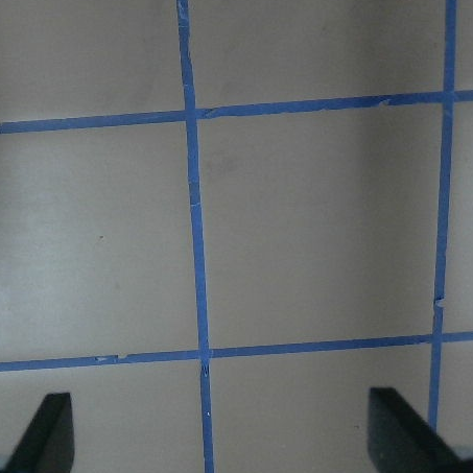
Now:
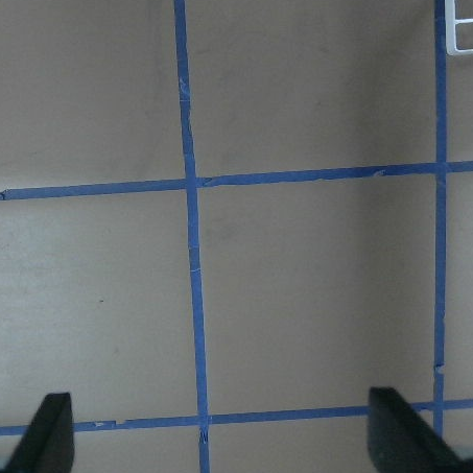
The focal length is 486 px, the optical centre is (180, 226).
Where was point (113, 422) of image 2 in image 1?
[115, 356]
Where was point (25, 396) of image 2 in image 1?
[27, 332]
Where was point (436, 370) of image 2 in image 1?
[436, 303]
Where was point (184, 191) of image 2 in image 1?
[184, 123]
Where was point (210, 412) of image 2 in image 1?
[211, 346]
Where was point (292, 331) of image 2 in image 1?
[293, 265]
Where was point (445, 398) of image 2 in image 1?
[444, 331]
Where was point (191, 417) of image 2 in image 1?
[192, 351]
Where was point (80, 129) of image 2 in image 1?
[75, 59]
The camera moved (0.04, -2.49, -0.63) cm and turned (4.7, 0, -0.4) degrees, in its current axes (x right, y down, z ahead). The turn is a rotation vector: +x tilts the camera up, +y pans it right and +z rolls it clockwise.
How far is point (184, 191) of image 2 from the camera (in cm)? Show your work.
Same point in image 1: (184, 123)
Lens distortion: small
With the camera's turn undone = (184, 123) rotated by (-4.7, 0, 0.4) degrees = (185, 164)
Shift in y = 164 - 191 = -27 px
Pixels from centre = 164 - 226 = -62 px
Depth = (focal length * move down - pixels from centre * move ahead) / shift = (486 * (-2.49) - (-62) * (-0.63)) / (-27) = (-1210.14 - 39.06) / (-27) = -1249.2 / (-27) = 46.3 cm
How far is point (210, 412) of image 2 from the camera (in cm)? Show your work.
Same point in image 1: (211, 346)
Lens distortion: small
With the camera's turn undone = (211, 346) rotated by (-4.7, 0, 0.4) degrees = (211, 389)
Shift in y = 389 - 412 = -23 px
Pixels from centre = 389 - 226 = 163 px
Depth = (focal length * move down - pixels from centre * move ahead) / shift = (486 * (-2.49) - 163 * (-0.63)) / (-23) = (-1210.14 - (-102.69)) / (-23) = -1107.45 / (-23) = 48.1 cm
